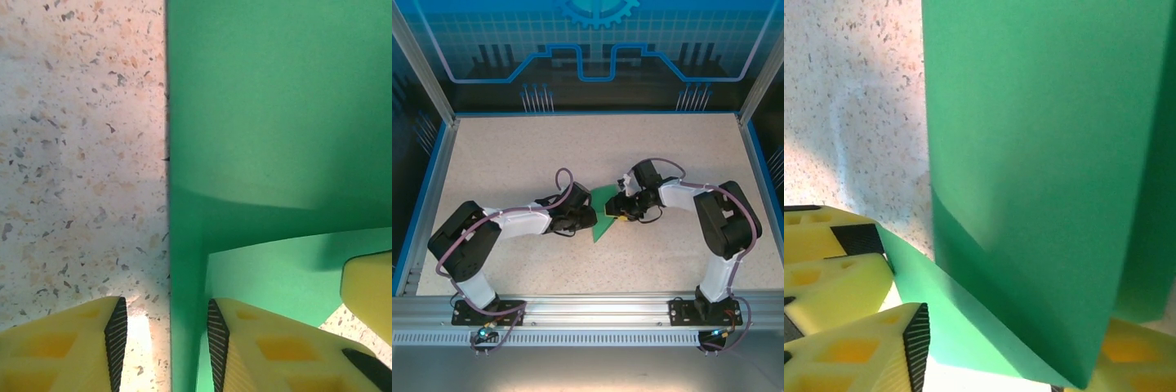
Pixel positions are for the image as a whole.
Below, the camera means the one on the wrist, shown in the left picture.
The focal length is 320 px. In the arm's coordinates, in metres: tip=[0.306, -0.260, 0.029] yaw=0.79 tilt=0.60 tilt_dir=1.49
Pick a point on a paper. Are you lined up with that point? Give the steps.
Paper: pixel (286, 123)
Spot straight below the gripper: (142, 289)
Offset right in the image ≈ 0.058 m
Offset up in the image ≈ 0.059 m
Image right, in the arm's axes = (cos(yaw), sin(yaw)) = (cos(0.79), sin(0.79)) = (0.704, 0.710)
Image up, in the arm's axes = (-sin(yaw), cos(yaw)) = (-0.710, 0.704)
Move = offset right × image right + offset up × image up = 0.058 × (0.704, 0.710) + 0.059 × (-0.710, 0.704) = (-0.001, 0.083) m
Target = tip + move = (0.306, -0.260) + (-0.001, 0.083) = (0.305, -0.177) m
Length of the move = √((-0.001)² + 0.083²) = 0.083 m
Lined up (within 0.02 m)? 0.083 ≥ 0.02, so no
